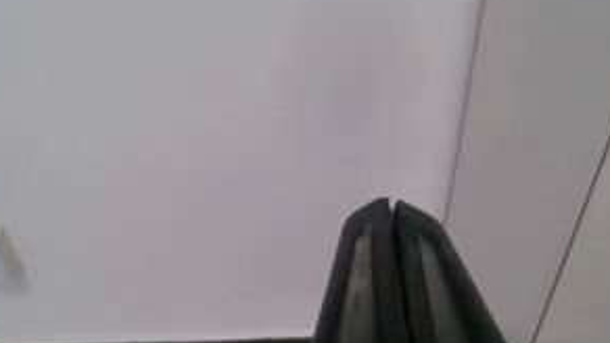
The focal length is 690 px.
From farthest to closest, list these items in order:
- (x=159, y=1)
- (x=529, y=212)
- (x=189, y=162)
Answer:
(x=189, y=162)
(x=159, y=1)
(x=529, y=212)

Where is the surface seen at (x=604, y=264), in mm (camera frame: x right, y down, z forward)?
(218, 67, 484)

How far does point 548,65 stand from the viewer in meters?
0.506

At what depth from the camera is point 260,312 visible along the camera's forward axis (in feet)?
3.383

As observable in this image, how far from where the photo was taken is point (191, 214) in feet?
2.920

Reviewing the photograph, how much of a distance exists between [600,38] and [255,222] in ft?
1.845

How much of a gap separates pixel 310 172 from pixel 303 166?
0.013 meters

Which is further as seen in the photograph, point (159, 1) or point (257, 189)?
point (257, 189)

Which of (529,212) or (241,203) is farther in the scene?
(241,203)

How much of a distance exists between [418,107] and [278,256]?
297 mm

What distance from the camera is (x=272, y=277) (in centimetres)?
97.4

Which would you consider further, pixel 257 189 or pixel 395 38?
pixel 257 189

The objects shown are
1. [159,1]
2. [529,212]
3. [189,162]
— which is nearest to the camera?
[529,212]

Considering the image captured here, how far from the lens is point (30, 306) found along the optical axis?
39.93 inches

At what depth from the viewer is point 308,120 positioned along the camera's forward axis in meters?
0.791

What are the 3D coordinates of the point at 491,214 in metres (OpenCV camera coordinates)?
(0.185, 0.043, 0.670)

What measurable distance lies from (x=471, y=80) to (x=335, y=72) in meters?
0.145

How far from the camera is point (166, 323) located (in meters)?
1.045

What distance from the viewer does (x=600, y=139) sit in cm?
41.7

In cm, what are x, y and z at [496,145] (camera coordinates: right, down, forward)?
(18.2, -2.4, 65.2)

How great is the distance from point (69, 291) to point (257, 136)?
1.318 feet

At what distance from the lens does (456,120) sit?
2.602 ft

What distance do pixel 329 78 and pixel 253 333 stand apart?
0.479 m
